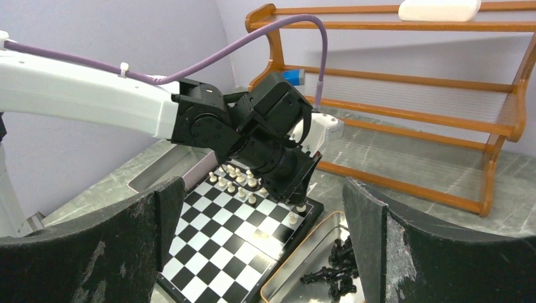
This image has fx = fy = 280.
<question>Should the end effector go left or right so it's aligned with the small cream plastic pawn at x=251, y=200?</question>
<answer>left</answer>
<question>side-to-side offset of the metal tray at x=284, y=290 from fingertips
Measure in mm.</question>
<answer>23 mm to the right</answer>
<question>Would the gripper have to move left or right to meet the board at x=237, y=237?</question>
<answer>left</answer>
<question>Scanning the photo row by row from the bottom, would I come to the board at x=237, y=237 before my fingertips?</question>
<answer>yes</answer>
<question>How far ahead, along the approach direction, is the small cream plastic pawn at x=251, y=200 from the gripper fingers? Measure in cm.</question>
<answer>20.0 cm</answer>
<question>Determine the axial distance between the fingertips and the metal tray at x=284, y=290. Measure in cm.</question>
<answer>2.7 cm</answer>
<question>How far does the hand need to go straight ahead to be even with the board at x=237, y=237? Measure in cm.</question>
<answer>12.0 cm</answer>
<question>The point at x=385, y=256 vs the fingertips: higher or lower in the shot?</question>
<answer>lower</answer>
